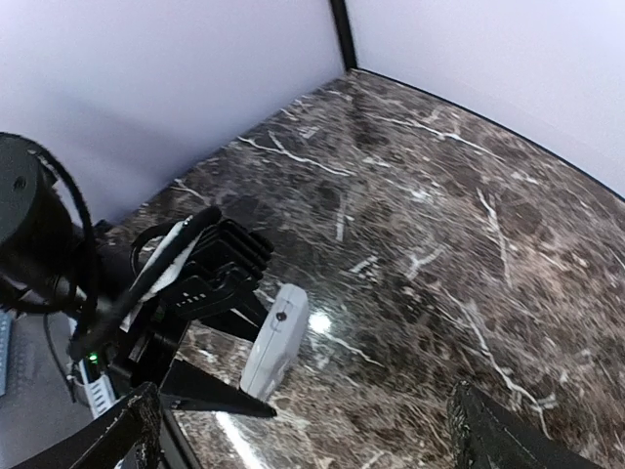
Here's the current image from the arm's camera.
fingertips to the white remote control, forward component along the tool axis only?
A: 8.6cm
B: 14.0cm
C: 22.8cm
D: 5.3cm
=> A
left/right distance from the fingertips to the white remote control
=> 1.6cm left
